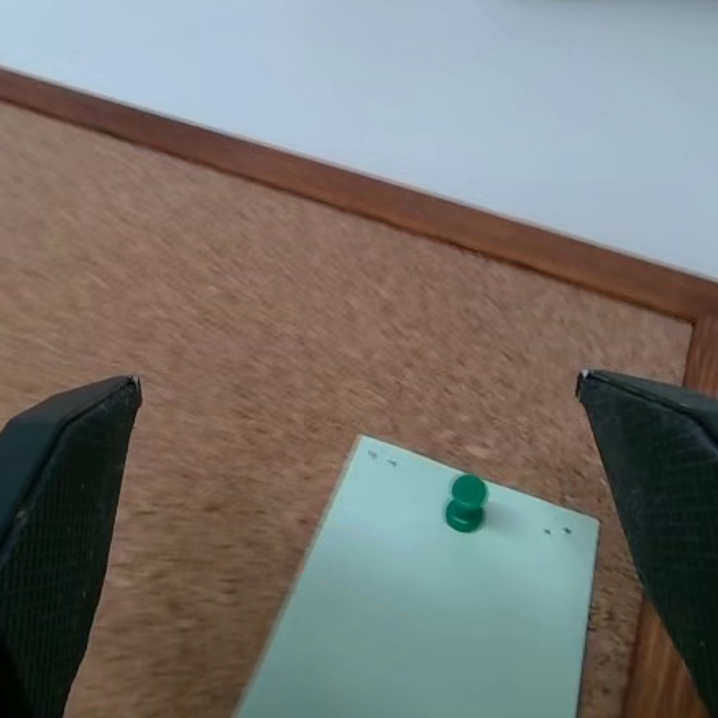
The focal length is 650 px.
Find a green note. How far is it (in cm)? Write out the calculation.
Pixel: (436, 600)
Edge pixels: (297, 582), (579, 684)
Span in the image = sqrt((579 - 297)^2 + (684 - 582)^2) = 300 px
Actual span ≈ 5.0 cm
Distance from the camera = focal length * actual span / span in the image = 650 * 5.0 / 300 = 10.8 cm
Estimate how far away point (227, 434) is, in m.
0.14
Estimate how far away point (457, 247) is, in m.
0.18
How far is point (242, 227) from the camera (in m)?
0.19
